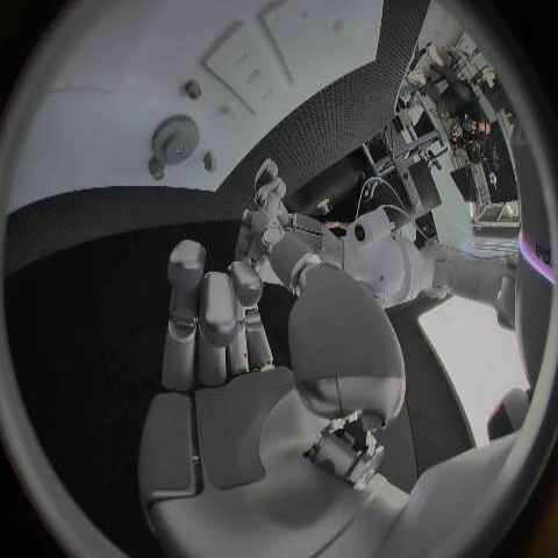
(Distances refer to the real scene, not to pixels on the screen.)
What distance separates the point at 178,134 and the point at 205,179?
5.32 inches

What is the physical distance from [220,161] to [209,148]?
4.4cm

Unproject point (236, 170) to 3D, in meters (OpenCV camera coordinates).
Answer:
(-0.081, -0.187, 0.303)

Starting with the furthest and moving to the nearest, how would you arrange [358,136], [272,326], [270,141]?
1. [272,326]
2. [358,136]
3. [270,141]

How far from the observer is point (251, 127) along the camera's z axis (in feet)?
0.69

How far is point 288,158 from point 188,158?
0.887ft

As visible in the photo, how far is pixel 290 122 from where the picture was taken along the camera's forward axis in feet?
0.80

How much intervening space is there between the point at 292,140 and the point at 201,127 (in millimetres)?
219

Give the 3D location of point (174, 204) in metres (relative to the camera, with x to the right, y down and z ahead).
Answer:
(-0.205, -0.124, 0.273)

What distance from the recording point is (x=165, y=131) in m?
0.12

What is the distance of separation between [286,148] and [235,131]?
16.3 cm

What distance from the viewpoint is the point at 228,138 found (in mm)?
207

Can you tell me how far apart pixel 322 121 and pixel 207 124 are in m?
0.26

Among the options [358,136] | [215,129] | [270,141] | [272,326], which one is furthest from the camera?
[272,326]

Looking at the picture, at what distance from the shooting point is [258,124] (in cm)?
21.3

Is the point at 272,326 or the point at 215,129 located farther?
the point at 272,326

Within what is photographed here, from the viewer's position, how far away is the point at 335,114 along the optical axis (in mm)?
264

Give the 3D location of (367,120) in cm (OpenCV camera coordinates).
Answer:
(27.3, -37.1, 31.9)

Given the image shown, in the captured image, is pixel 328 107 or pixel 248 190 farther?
pixel 248 190

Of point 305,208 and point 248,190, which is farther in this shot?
point 305,208

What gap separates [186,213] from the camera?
33.3 cm

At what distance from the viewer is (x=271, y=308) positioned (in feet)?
4.47

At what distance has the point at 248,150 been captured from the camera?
262mm
